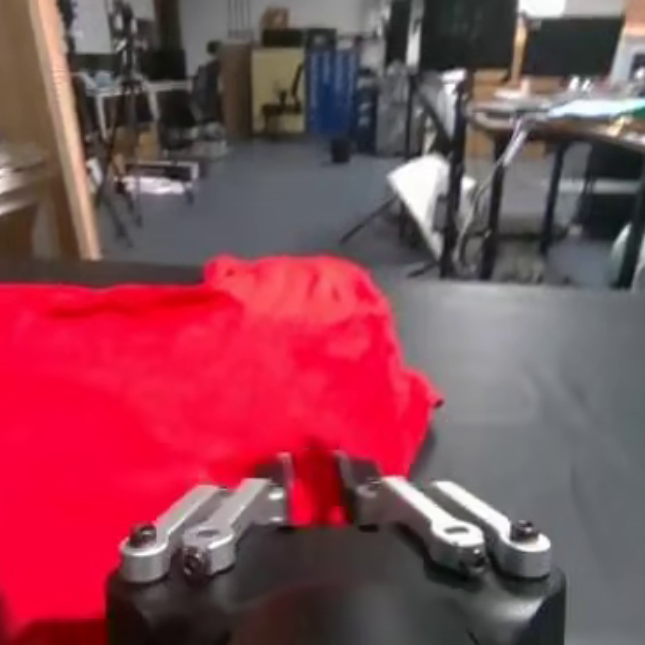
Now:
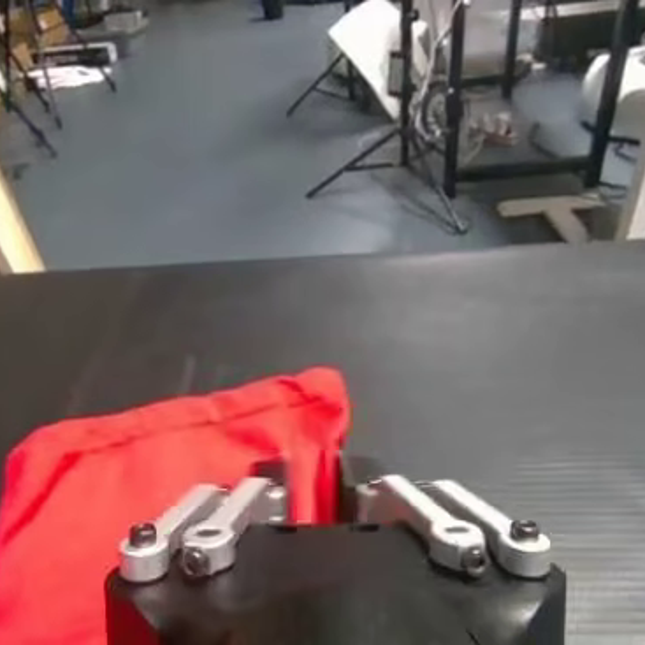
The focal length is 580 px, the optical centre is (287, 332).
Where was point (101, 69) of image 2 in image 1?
[183, 183]
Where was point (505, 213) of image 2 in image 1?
hidden
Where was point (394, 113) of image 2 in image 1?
[436, 248]
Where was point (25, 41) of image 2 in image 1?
[122, 153]
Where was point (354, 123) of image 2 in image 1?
[400, 255]
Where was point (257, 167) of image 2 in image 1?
hidden
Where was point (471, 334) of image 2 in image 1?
[443, 316]
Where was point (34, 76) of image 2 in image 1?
[125, 181]
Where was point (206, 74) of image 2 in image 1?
[274, 199]
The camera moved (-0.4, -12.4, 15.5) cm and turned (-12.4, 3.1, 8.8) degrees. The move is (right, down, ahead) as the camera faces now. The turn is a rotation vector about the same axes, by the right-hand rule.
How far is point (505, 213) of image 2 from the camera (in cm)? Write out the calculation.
Match in image 1: hidden, so can't triangulate
Depth by eye ≈ 185.9 cm
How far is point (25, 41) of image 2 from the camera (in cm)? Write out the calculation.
Match in image 1: (122, 153)
Lens distortion: small
Corrected for the turn = (122, 153) rotated by (12.4, -3.1, -8.8) degrees = (31, 33)
Shift in y = 33 - 41 = -8 px, too small to triangulate
Depth by eye ≈ 415.1 cm
